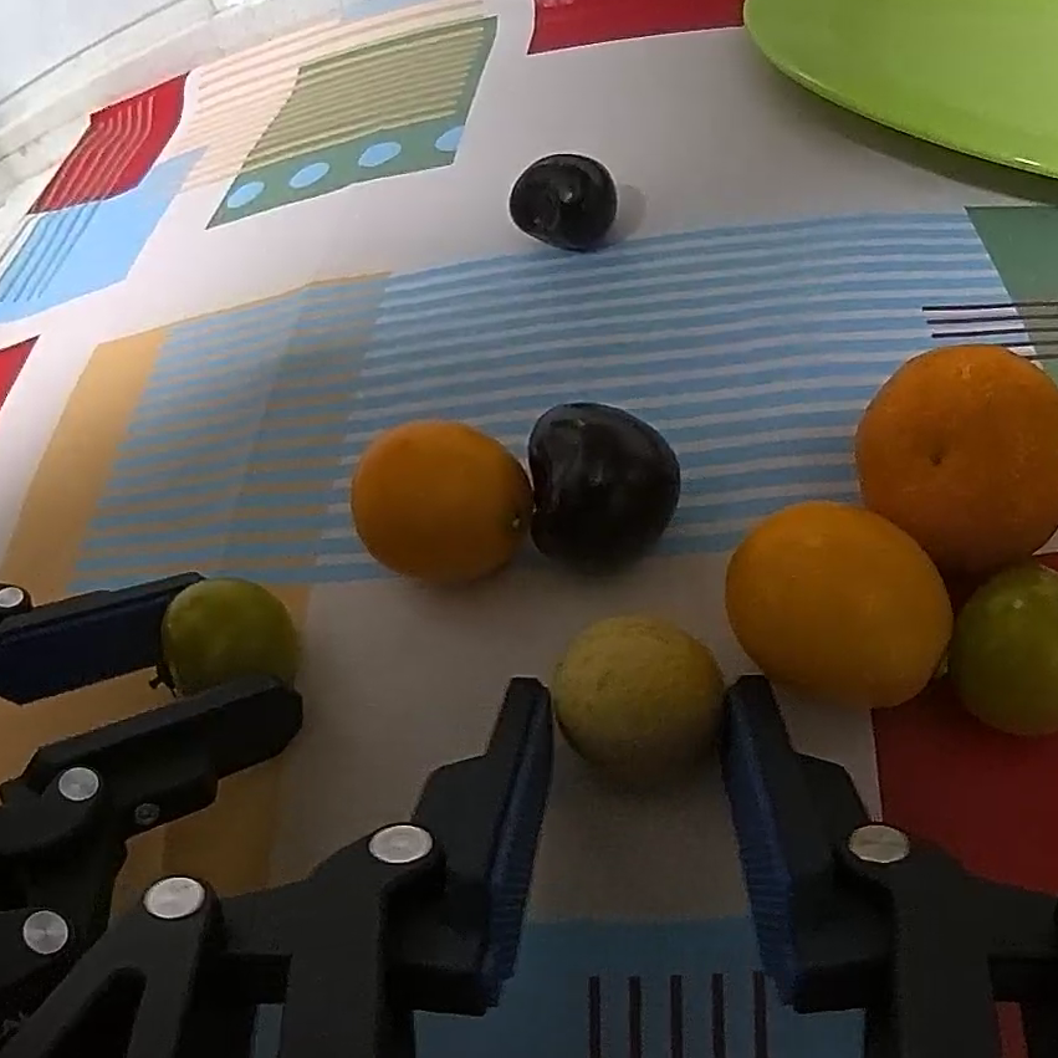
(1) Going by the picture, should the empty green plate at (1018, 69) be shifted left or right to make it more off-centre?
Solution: Right.
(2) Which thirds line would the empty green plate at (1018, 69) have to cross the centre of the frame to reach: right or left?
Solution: Left.
